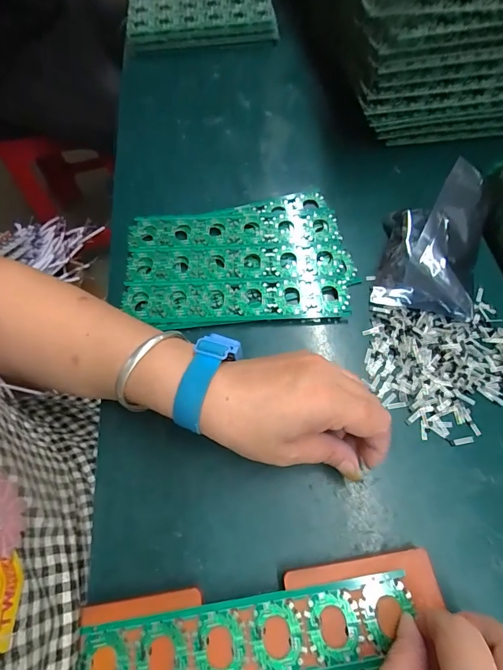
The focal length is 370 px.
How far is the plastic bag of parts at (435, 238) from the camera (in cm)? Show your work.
Edge pixels: (458, 157), (431, 311)
Physical size ≈ 13.8 cm
Apparent size = sqrt((458 - 431)^2 + (311 - 157)^2) = 156 px
Distance from the camera = focal length * physical size / apparent size = 370 * 13.8 / 156 = 32.7 cm
